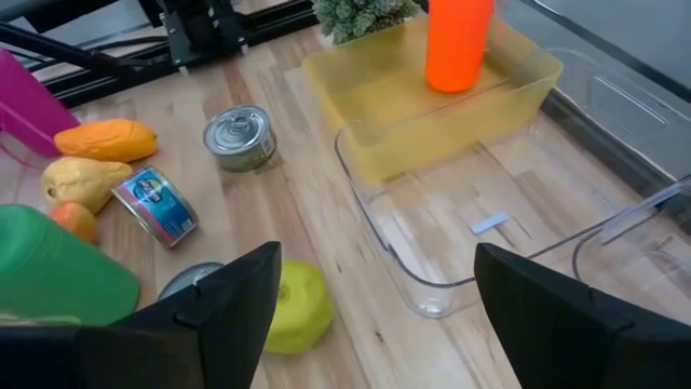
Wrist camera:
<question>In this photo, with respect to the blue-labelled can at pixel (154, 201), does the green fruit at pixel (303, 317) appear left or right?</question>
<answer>Right</answer>
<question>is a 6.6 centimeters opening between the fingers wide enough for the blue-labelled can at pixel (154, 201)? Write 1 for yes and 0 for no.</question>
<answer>1</answer>
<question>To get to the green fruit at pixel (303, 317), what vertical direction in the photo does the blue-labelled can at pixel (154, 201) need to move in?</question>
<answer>Down</answer>
